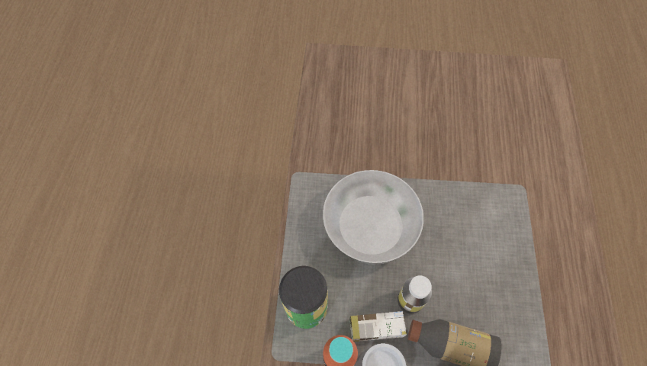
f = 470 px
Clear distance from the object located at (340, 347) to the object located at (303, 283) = 3.7 cm
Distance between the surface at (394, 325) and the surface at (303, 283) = 16.6 cm
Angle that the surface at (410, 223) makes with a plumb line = 44°
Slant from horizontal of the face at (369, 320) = 0°
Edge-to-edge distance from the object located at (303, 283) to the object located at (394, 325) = 3.7 cm
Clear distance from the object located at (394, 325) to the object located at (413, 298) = 0.8 cm
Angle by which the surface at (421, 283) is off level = 0°
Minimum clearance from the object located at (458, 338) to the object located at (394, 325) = 0.4 cm
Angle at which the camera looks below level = 63°
